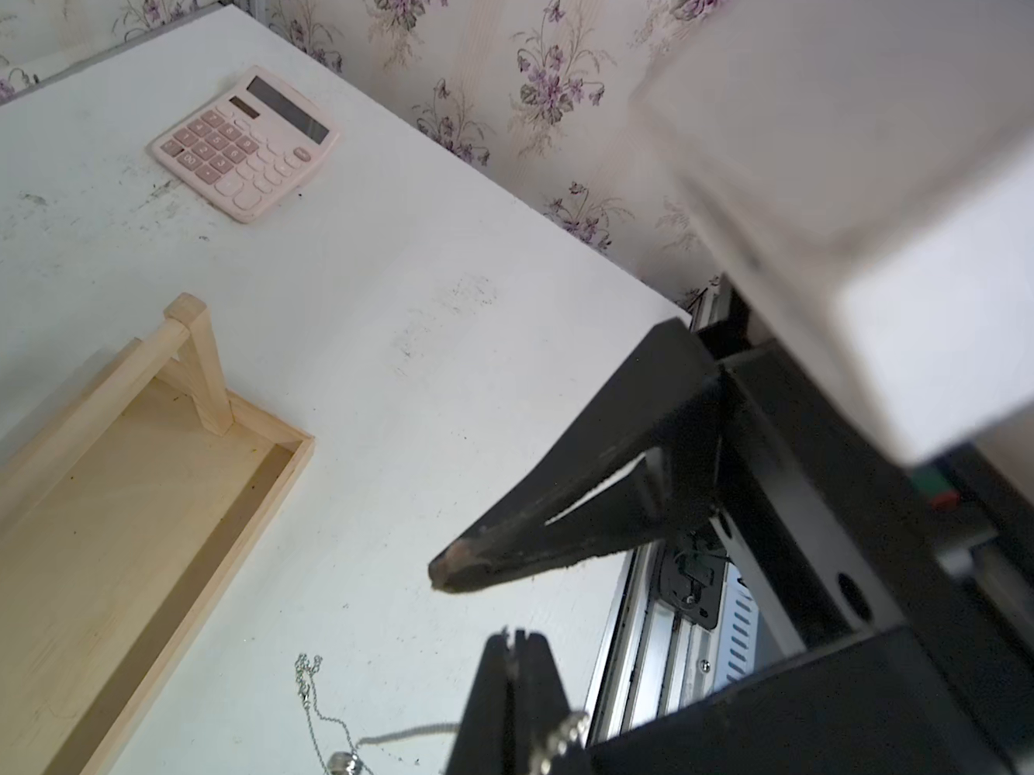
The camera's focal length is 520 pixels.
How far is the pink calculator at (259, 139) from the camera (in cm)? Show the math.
True size ≈ 14.9 cm
Endpoints: (194, 189), (309, 101)
Apparent size = √((309 − 194)² + (189 − 101)²) = 145 px
Distance = focal length × true size / apparent size = 520 × 14.9 / 145 = 53.4 cm
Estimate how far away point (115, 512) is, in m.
0.365
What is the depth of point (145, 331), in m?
0.433
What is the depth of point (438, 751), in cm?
37.0
